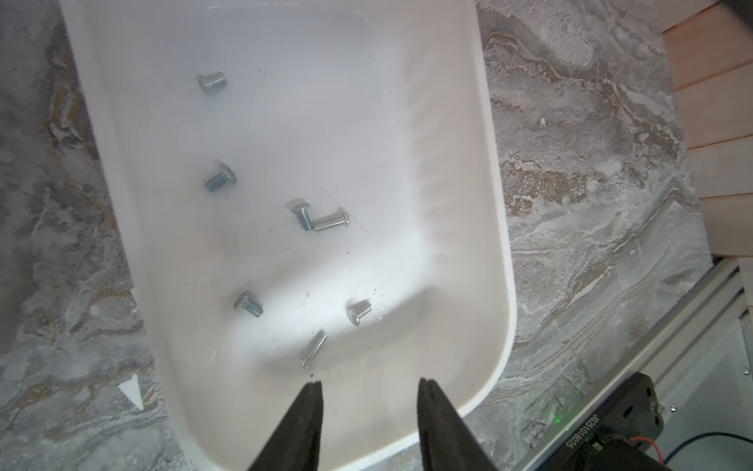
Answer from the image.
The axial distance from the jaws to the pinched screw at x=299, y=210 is nine centimetres.
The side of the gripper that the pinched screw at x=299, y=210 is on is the left.
